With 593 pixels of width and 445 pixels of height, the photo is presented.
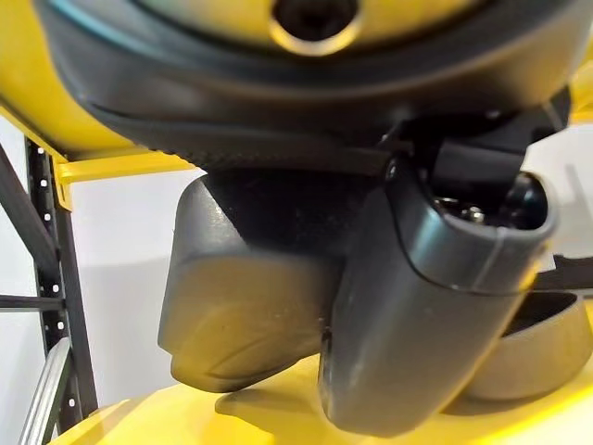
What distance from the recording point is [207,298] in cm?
7.9

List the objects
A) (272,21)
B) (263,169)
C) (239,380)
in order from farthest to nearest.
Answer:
(239,380) > (263,169) > (272,21)

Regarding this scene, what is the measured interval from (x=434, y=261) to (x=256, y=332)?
0.205ft

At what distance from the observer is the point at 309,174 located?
0.08 m

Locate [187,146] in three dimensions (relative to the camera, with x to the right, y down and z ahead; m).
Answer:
(-0.028, -0.020, 0.065)

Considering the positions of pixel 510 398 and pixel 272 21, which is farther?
pixel 510 398

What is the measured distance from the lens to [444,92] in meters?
0.05

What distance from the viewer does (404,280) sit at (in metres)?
0.05

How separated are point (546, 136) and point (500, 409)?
0.12 metres

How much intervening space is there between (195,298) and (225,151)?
4.2cm

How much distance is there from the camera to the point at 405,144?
0.06 meters

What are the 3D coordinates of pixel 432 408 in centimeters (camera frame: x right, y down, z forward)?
(3.6, 5.1, 8.2)

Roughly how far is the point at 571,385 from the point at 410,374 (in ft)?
0.41

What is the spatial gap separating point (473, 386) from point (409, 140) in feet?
0.39

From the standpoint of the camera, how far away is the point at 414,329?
58mm

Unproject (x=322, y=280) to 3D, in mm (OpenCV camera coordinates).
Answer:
(4, 13, 77)

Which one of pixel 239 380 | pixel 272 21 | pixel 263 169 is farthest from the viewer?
pixel 239 380

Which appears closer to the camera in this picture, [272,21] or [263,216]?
[272,21]

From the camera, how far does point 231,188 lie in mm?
77

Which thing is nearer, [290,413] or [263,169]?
[263,169]

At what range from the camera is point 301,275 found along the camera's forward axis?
0.08 meters

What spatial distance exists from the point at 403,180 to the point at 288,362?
8.9 cm

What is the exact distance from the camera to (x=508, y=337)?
0.12 m
